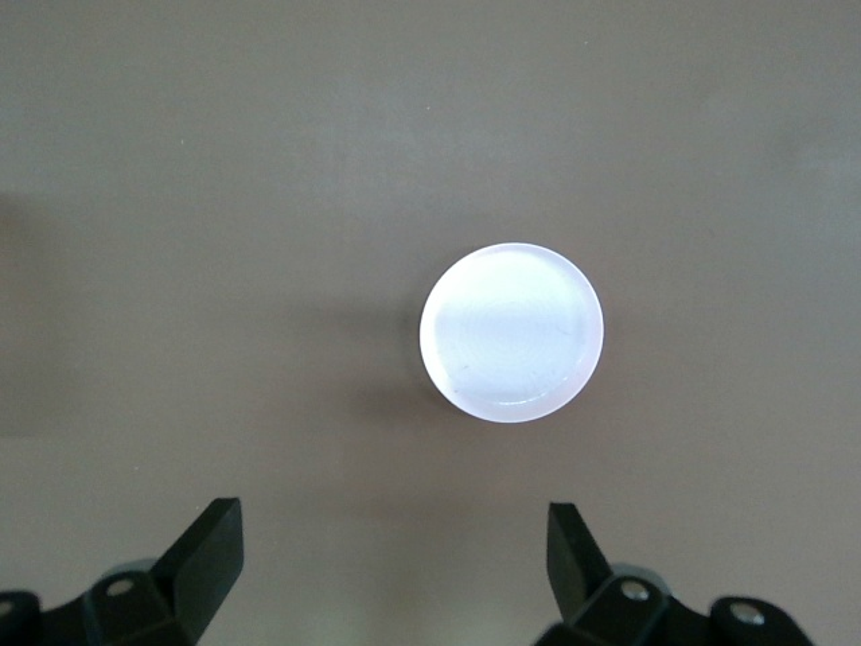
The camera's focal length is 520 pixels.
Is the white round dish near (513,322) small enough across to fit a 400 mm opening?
Yes

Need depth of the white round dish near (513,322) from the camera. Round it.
About 0.53 m.

